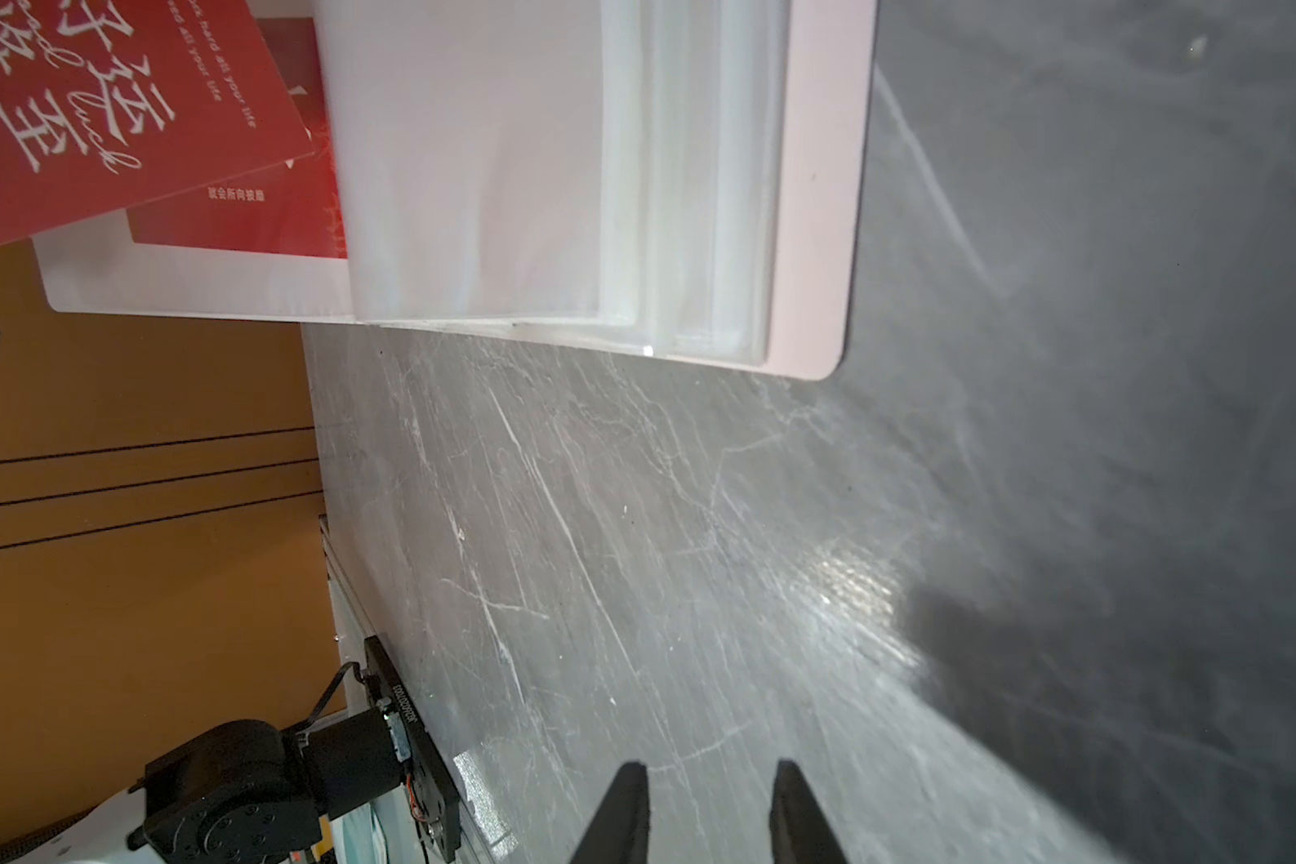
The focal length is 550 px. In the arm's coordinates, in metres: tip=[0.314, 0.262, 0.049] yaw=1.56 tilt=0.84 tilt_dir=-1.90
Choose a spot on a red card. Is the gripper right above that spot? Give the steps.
Red card: at (111, 104)
Spot straight below the gripper: (836, 698)
Error right in the picture ≈ -0.260 m
Error up in the picture ≈ 0.149 m
Picture right, in the arm's axes = (cos(yaw), sin(yaw)) = (cos(1.56), sin(1.56)) = (0.011, 1.000)
Picture up, in the arm's axes = (-sin(yaw), cos(yaw)) = (-1.000, 0.011)
Move = error right * picture right + error up * picture up = -0.260 * (0.011, 1.000) + 0.149 * (-1.000, 0.011) = (-0.152, -0.258) m
Goal = tip + move = (0.314, 0.262) + (-0.152, -0.258) = (0.162, 0.004) m
Distance to move = sqrt((-0.152)^2 + (-0.258)^2) = 0.299 m
Lined up (within 0.02 m)? 0.299 >= 0.02, so no
